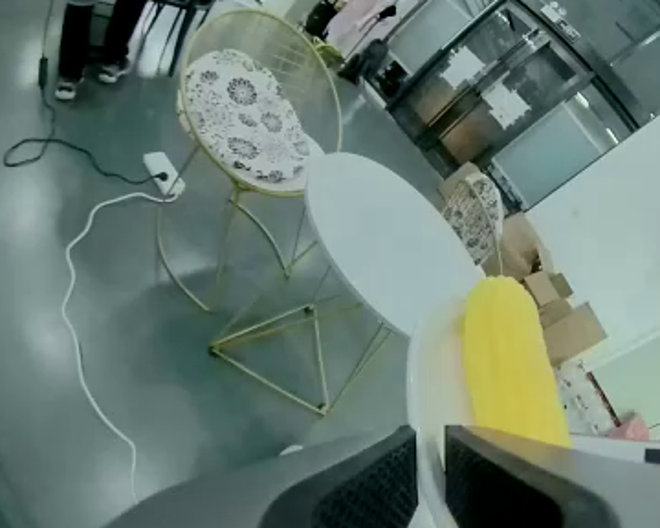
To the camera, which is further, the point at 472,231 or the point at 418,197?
the point at 472,231

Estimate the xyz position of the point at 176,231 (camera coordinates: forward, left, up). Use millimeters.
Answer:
(1030, 561, 120)

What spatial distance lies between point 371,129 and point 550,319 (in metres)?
3.33

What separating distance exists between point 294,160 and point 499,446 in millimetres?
844

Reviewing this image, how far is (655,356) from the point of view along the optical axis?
1.87 metres

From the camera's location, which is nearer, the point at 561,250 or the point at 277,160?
the point at 277,160

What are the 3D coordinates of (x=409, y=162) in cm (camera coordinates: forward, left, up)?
(331.6, -93.9, 130.3)

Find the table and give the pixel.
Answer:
[376,253]

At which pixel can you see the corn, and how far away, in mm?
(508, 360), 114 mm

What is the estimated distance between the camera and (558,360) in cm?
256.6

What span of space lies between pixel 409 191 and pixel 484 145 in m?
3.54

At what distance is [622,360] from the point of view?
2.20m

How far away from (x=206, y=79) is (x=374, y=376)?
1.14 m

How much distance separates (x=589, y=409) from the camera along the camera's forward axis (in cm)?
226.9

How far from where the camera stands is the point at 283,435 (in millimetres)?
787

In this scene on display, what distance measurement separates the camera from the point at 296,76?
36.80 inches

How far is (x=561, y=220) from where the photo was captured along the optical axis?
257.3 centimetres

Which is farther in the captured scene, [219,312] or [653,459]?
[219,312]

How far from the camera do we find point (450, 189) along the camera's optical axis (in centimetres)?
315.5
